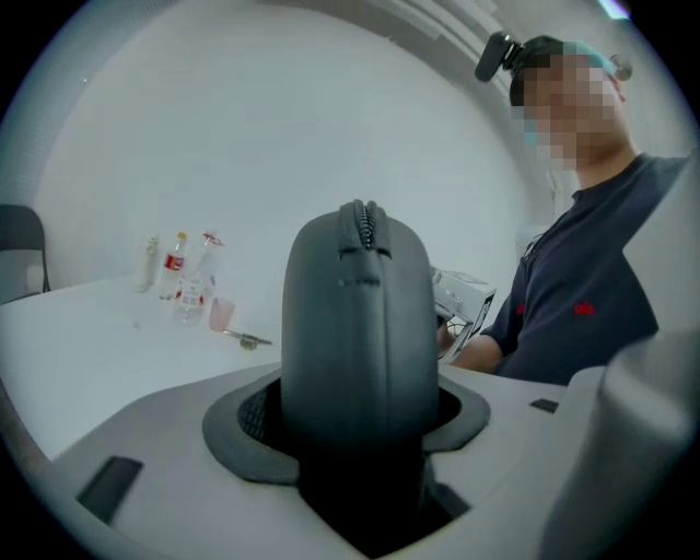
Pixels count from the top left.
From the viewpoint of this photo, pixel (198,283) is 38.7 centimeters away.
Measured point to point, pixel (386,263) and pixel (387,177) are 70.6 centimeters apart.
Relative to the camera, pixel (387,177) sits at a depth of 61.6 centimeters.
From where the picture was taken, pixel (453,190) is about 73.5 centimeters away.
